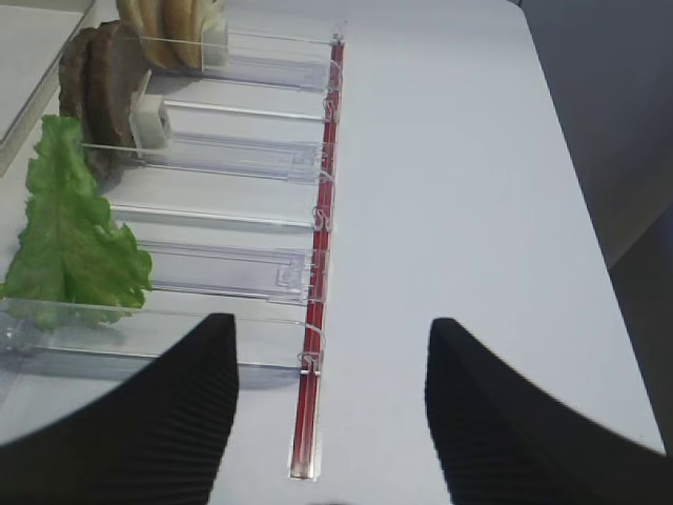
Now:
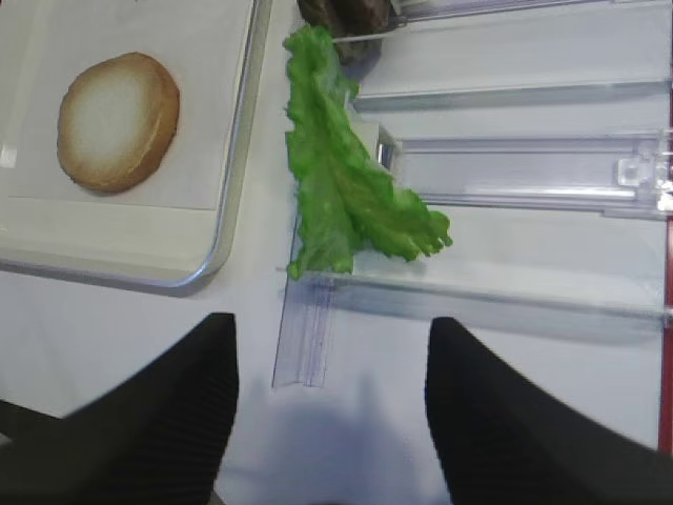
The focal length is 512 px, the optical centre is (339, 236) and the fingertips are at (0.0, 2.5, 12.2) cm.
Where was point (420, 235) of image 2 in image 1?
[126, 290]
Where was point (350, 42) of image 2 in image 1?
[97, 151]
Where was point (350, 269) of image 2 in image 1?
[51, 331]
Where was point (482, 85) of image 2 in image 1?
[194, 213]
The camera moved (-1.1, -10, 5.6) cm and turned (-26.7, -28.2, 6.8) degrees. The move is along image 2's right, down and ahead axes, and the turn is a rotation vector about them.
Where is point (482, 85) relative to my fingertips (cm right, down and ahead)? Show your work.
Same point in image 1: (194, 213)
Lens distortion: small
With the camera's turn undone = (194, 213) rotated by (26.7, 28.2, -6.8) degrees = (436, -48)
Parallax in y = -48 - 85 = -133 px
Pixels from centre = -48 - 236 = -284 px
Depth = (focal length * move down - pixels from centre * move ahead) / parallax = (512 * (-10) - (-284) * 5.6) / (-133) = (-5120 - (-1590.4)) / (-133) = -3529.6 / (-133) = 26.5 cm
Right of the camera = (x - centre x) * depth / focal length = (482 - 339) * 26.5 / 512 = 7.4 cm
Down from the camera = (y - centre y) * depth / focal length = (85 - 236) * 26.5 / 512 = -7.8 cm
Offset = (right, down, depth) - fingertips = (7.4, -7.8, 26.5) - (0.0, 2.5, 12.2) = (7.4, -10.3, 14.3) cm
Would closing now pinch that exact spot? no
